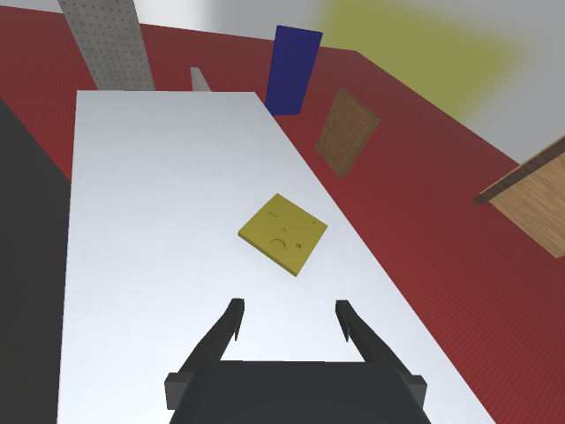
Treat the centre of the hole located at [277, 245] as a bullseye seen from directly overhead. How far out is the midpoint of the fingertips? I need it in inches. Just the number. 5.7
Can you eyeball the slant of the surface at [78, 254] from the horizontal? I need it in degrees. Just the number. 0
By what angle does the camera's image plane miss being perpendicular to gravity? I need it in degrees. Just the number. 39
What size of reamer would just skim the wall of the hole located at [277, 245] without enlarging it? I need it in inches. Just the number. 1.2
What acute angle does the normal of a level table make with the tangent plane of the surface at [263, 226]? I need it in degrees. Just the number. 90
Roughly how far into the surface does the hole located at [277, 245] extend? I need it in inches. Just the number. 0.3
